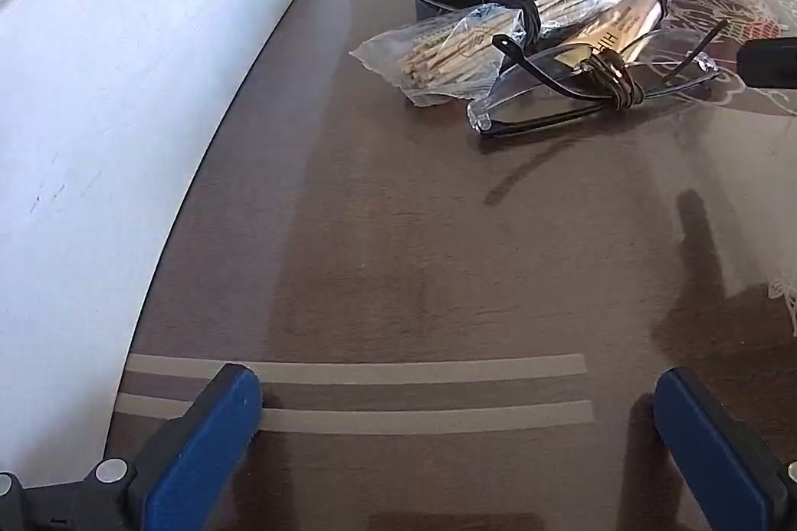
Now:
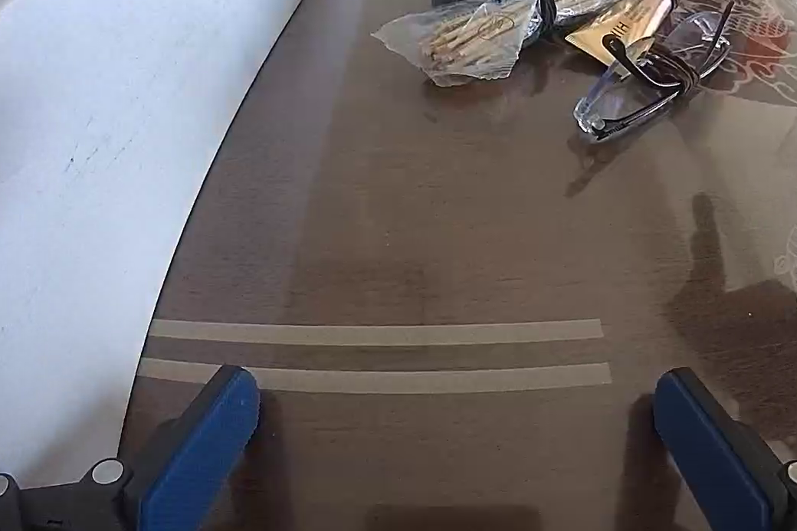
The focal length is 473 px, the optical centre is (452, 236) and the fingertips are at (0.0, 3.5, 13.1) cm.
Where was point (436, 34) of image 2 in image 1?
[415, 51]
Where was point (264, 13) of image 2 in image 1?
[240, 33]
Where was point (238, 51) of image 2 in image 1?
[213, 74]
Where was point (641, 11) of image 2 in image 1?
[629, 20]
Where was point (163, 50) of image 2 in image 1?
[133, 77]
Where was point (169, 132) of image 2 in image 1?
[140, 164]
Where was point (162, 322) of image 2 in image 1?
[138, 357]
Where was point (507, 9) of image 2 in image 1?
[488, 24]
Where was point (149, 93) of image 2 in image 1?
[117, 124]
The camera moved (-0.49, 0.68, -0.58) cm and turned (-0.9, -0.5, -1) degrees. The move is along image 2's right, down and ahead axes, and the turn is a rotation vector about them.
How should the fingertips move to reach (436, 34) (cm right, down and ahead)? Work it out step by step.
Match in image 1: (415, 51)
Lens distortion: small
Without the rotation = (415, 51) rotated by (0.9, 0.5, 1) degrees = (422, 42)
Parallax in x = 422 - 436 = -14 px
Pixels from centre = 422 - 452 = -30 px
Depth = (focal length * move right - pixels from centre * move ahead) / parallax = (473 * (-0.49) - (-30) * (-0.58)) / (-14) = (-231.77 - 17.4) / (-14) = -249.17 / (-14) = 17.8 cm
Right of the camera ~ -0.7 cm
Down from the camera ~ -8.2 cm
Offset = (right, down, depth) - fingertips = (-0.7, -8.2, 17.8) - (0.0, 3.5, 13.1) = (-0.7, -11.7, 4.7) cm
Is that point where the fingertips would close? no
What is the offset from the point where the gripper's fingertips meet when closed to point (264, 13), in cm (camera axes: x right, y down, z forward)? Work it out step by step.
Match in image 1: (240, 33)
Lens distortion: too large to triangulate
Estimated depth ~ 20.3 cm
Right of the camera ~ -9.4 cm
Down from the camera ~ -11.1 cm
Offset = (right, down, depth) - fingertips = (-9.4, -11.1, 20.3) - (0.0, 3.5, 13.1) = (-9.4, -14.6, 7.2) cm
Is that point where the fingertips would close? no
